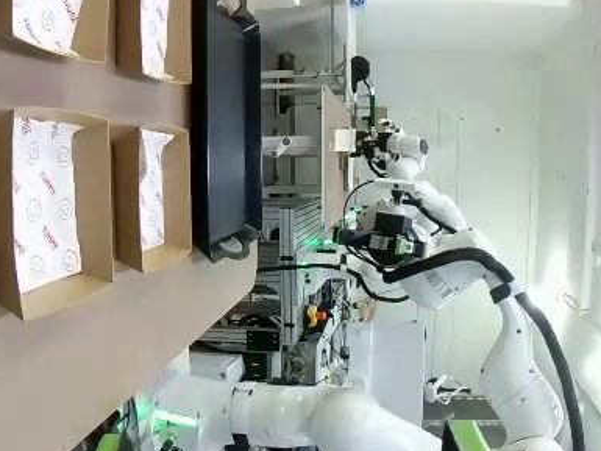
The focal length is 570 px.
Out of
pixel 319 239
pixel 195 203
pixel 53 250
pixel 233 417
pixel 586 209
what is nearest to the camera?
pixel 53 250

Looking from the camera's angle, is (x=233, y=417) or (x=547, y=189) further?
(x=547, y=189)

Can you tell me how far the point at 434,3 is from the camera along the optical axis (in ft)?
13.009

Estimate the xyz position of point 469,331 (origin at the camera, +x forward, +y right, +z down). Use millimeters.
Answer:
(4196, 1309, 813)

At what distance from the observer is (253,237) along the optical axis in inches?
37.51

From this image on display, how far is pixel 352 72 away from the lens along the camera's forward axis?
357.4cm

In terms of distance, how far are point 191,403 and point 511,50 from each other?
4.399 metres

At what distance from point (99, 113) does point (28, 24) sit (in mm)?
130

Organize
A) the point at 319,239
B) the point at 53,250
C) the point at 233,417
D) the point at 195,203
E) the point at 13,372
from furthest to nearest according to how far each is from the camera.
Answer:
the point at 319,239 → the point at 233,417 → the point at 195,203 → the point at 53,250 → the point at 13,372

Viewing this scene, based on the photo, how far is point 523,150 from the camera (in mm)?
4512

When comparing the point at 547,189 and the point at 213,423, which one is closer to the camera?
the point at 213,423

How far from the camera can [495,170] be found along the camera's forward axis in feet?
15.141

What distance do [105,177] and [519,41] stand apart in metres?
4.542

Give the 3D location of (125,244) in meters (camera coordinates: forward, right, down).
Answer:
(0.535, -0.171, 0.017)

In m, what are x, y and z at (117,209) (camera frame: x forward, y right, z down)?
(0.534, -0.179, -0.016)

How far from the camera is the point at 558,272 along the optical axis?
4.296m

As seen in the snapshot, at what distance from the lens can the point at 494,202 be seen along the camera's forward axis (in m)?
4.661

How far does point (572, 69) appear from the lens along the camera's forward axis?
3903 mm

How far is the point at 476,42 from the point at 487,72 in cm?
26.7

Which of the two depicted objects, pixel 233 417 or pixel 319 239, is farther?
pixel 319 239

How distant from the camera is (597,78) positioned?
3498 mm

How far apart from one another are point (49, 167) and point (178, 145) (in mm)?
256

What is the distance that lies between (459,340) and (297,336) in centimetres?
204.1
